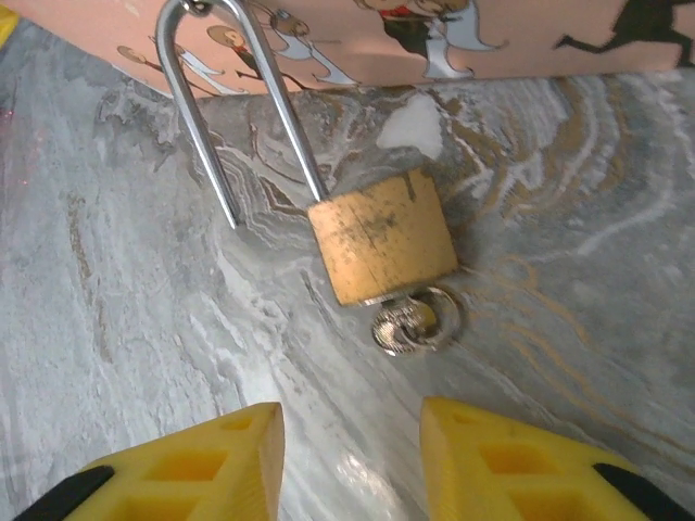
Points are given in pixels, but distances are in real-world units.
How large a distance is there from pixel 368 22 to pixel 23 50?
440 millimetres

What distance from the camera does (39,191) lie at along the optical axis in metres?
0.28

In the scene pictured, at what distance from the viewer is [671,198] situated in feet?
0.27

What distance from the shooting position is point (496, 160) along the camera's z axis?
103 mm

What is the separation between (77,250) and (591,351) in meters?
0.25

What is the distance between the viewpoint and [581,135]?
9.3cm

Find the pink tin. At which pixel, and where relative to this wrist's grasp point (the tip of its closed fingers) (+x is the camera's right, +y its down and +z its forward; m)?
[521,38], offset (0.035, -0.082, -0.005)

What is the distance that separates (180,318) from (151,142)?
97 millimetres

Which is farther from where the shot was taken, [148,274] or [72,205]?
[72,205]

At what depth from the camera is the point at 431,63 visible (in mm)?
106

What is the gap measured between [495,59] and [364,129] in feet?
0.14

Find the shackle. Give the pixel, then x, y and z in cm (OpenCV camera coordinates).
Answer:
(196, 119), at (-3.7, -3.4, 10.2)

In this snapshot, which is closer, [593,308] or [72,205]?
[593,308]

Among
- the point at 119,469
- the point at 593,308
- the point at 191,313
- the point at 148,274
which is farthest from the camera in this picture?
the point at 148,274

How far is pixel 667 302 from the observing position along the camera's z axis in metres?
0.08

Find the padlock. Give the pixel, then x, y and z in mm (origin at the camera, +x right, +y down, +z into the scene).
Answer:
(382, 237), at (7, -5, 90)

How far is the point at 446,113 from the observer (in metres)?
0.11

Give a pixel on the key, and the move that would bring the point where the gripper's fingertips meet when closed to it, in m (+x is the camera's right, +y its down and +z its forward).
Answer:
[416, 321], offset (0.015, -0.021, 0.010)

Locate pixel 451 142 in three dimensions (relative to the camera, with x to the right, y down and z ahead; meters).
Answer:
(0.027, -0.031, 0.111)

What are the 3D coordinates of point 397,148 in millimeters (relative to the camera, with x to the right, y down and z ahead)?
(14, -32, 121)

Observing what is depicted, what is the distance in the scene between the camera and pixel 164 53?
3.71 inches
